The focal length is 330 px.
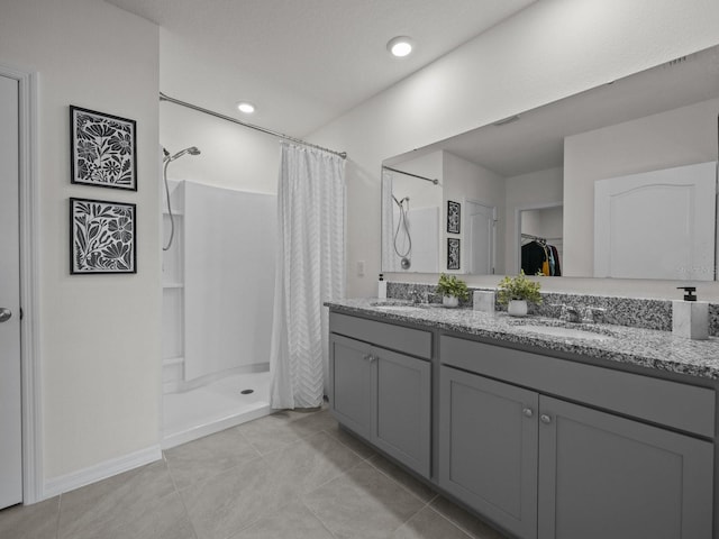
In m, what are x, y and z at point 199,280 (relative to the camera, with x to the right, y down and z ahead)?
(-1.47, 0.10, 3.05)

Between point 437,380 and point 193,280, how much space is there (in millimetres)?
2417

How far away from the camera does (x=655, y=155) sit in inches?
54.6

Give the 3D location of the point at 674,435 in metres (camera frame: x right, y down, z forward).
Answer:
(0.85, 0.45, 0.90)

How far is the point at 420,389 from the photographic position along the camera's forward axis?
159cm

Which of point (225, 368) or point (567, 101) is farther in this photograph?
point (225, 368)

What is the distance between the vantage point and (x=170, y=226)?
9.65 feet

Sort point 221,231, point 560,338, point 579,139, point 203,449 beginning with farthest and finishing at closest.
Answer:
point 221,231, point 203,449, point 579,139, point 560,338

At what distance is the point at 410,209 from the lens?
2.39 metres

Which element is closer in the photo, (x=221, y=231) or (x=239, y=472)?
(x=239, y=472)

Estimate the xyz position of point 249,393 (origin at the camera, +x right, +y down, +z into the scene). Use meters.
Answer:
(-0.94, 1.06, 2.85)

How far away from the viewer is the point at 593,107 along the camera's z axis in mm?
1542

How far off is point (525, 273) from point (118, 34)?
8.36 feet

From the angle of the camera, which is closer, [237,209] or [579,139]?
[579,139]

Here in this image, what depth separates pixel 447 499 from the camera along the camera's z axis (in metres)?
1.59

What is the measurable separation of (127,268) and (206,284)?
1289 mm

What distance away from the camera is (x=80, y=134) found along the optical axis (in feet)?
5.51

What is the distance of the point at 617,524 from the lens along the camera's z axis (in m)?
1.00

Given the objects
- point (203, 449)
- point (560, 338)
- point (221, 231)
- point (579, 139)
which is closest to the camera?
point (560, 338)

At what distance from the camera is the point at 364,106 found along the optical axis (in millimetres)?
2752

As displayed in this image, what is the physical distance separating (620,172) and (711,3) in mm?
646

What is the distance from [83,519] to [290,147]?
2396mm

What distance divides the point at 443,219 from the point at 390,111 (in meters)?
0.99
